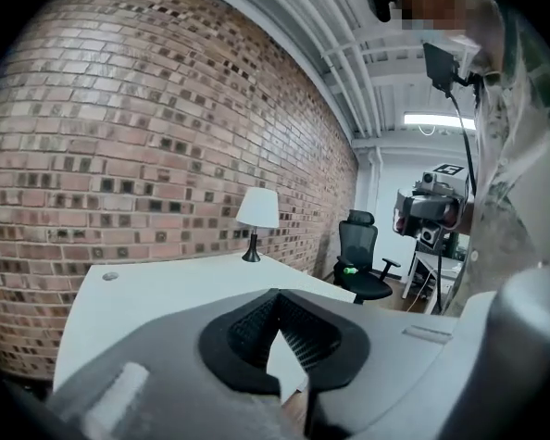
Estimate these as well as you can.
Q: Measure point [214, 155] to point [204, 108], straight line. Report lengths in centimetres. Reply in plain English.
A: Roughly 21.5 cm in a straight line.
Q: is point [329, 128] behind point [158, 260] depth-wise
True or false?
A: true
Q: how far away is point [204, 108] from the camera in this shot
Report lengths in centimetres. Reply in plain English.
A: 47.4 cm from the camera.
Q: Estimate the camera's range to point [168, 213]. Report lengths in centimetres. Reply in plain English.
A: 46.3 cm or so.
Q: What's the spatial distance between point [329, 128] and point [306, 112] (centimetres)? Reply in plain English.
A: Looks like 52.7 cm.
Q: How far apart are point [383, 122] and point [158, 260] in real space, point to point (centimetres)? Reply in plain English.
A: The distance is about 338.5 cm.
